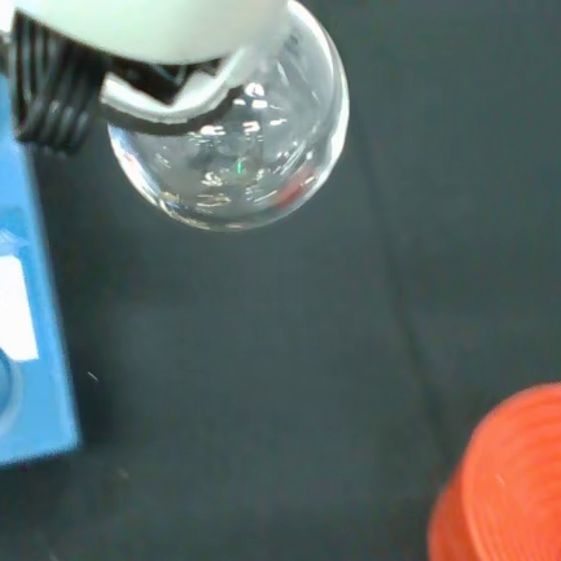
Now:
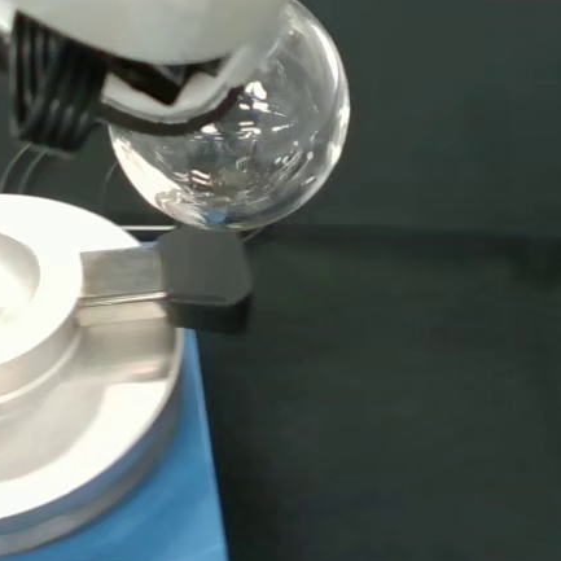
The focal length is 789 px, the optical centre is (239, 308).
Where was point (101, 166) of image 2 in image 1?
out of view
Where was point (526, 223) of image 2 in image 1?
out of view
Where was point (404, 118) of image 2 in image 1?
out of view
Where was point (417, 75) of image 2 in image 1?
out of view
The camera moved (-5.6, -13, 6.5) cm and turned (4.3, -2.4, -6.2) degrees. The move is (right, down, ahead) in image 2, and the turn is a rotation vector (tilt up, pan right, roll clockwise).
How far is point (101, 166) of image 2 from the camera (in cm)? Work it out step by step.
Match in image 1: out of view, so can't triangulate
Depth by eye ≈ 47.5 cm
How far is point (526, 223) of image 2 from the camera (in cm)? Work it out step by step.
Match in image 1: out of view, so can't triangulate
Depth by eye ≈ 47.6 cm
